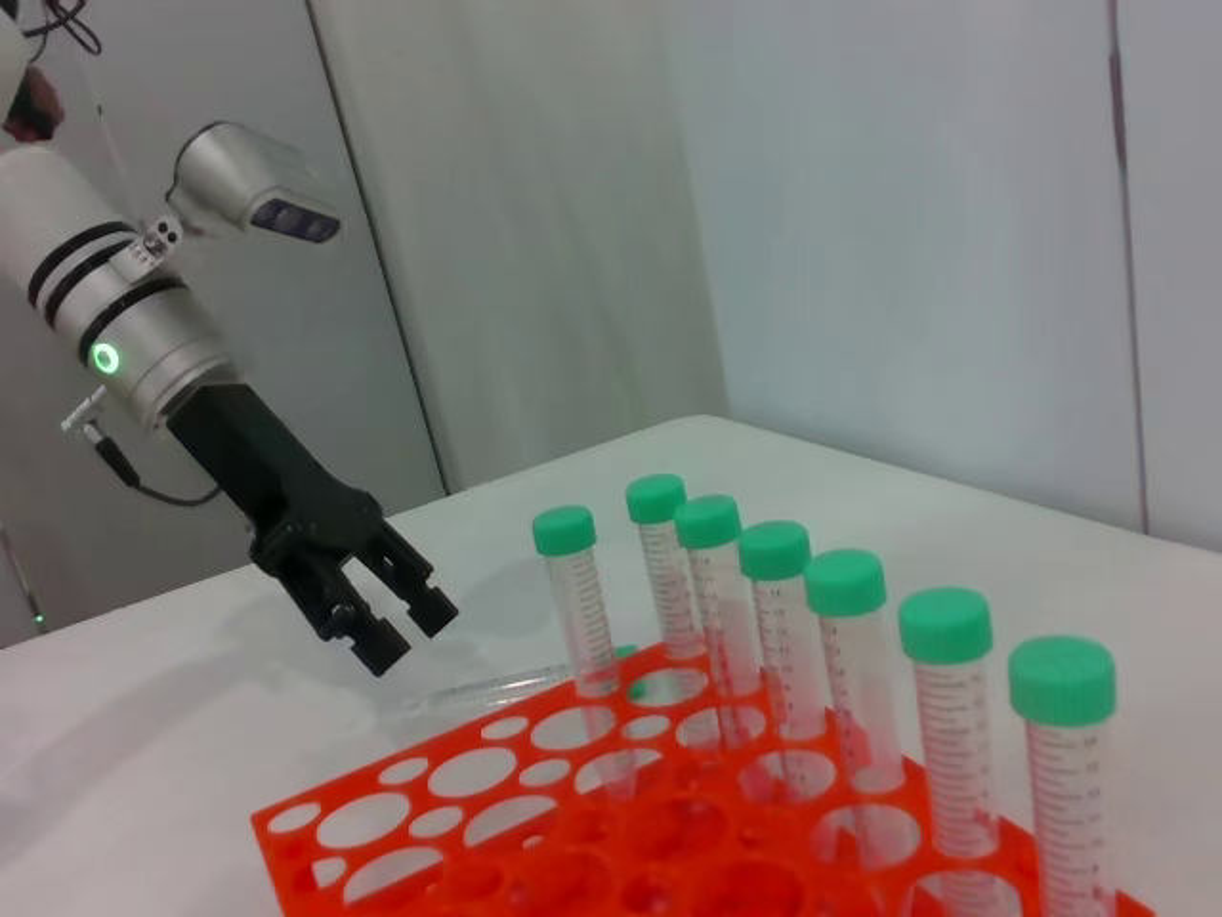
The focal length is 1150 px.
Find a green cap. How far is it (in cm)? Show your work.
Position in the image: (1062, 677)
Edge pixels: (1062, 637), (1062, 726)
Span in pixels = 726 - 637 = 89 px
True span ≈ 2.1 cm
Distance = focal length * true span / span in pixels = 1150 * 2.1 / 89 = 27.1 cm
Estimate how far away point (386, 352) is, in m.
2.055
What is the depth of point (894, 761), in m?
0.337
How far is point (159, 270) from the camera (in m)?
0.544
